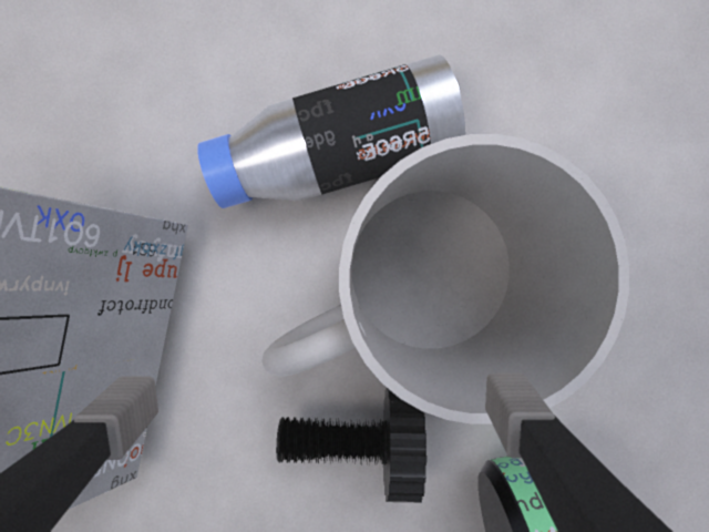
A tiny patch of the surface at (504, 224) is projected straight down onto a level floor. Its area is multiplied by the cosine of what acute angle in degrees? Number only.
90

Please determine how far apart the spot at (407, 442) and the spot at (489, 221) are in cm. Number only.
10.9

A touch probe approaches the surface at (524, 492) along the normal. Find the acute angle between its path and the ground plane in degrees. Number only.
22

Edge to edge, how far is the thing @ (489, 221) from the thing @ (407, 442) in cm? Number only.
1.1

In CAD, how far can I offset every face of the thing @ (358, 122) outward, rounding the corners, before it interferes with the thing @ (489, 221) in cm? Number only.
0.6

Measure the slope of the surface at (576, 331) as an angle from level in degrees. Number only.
90

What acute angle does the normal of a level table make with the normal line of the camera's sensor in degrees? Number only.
1

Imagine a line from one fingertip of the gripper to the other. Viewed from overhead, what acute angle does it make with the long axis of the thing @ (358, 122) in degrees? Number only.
16

